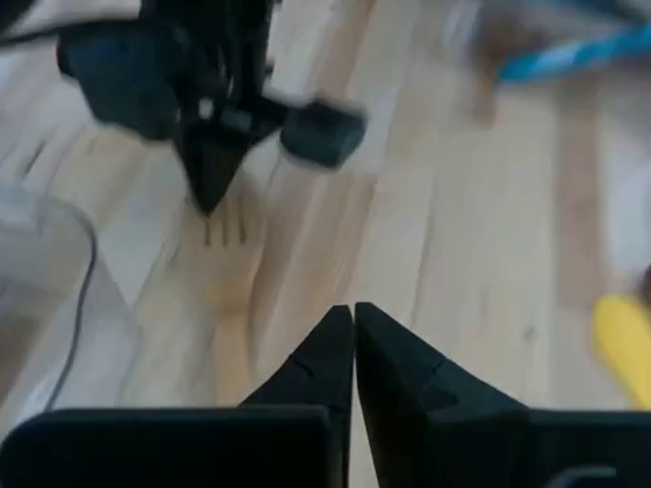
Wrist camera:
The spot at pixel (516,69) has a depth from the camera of 0.403m.
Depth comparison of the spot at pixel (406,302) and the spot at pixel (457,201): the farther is the spot at pixel (457,201).
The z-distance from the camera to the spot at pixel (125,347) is 0.264m.
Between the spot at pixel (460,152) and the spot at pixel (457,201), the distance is 0.050m.
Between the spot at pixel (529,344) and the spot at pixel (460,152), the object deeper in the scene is the spot at pixel (460,152).
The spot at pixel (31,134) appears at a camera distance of 0.337m.
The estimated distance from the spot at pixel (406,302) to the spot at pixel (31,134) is 0.313m.
